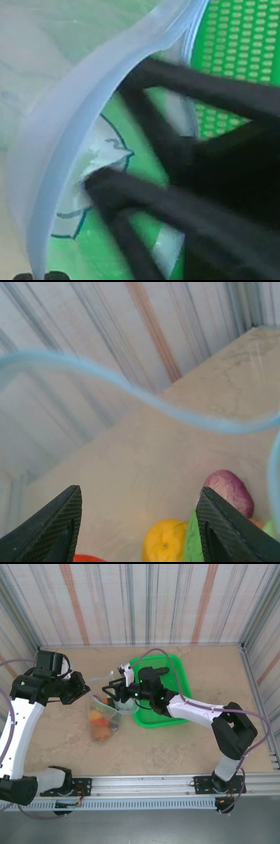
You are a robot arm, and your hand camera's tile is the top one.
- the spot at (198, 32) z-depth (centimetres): 55.7
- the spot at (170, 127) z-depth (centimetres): 19.5
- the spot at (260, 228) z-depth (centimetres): 15.6
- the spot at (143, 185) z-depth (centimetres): 15.0
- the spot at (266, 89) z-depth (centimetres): 19.6
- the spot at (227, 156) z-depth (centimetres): 19.5
